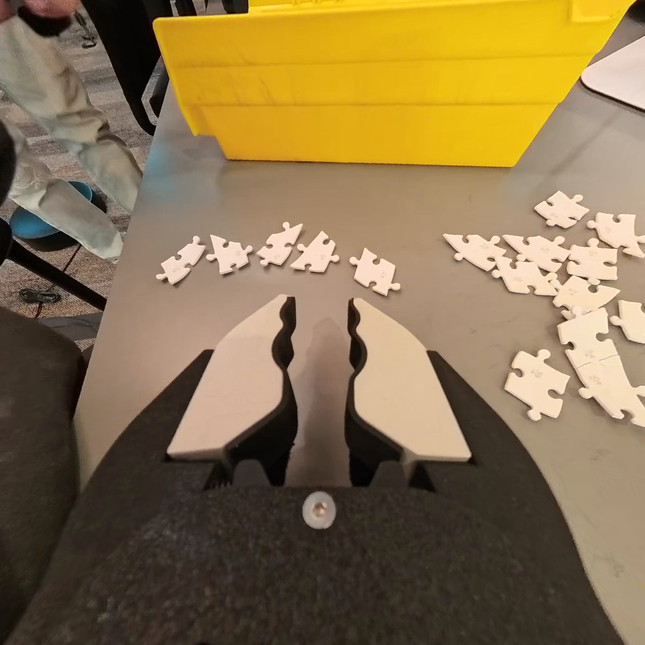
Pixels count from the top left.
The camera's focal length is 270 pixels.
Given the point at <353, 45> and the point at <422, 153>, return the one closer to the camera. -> point at <353, 45>
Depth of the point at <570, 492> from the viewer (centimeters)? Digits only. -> 13.1
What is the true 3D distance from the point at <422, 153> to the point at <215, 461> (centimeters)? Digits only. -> 26.8
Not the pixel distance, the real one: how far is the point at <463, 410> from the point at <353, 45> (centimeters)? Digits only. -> 22.2
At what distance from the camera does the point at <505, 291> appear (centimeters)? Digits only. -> 18.1
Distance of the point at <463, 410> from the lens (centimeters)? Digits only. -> 7.3
